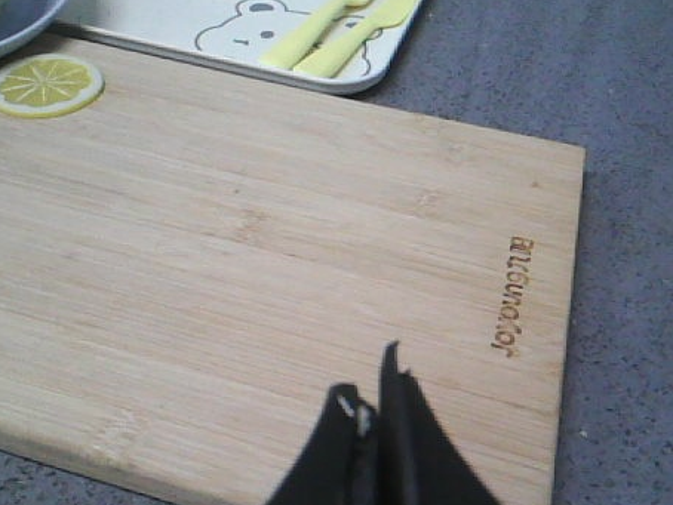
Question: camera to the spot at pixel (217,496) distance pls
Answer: around 0.238 m

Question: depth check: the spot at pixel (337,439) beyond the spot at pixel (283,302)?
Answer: no

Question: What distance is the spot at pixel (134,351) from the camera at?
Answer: around 0.275 m

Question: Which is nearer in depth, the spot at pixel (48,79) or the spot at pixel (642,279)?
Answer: the spot at pixel (642,279)

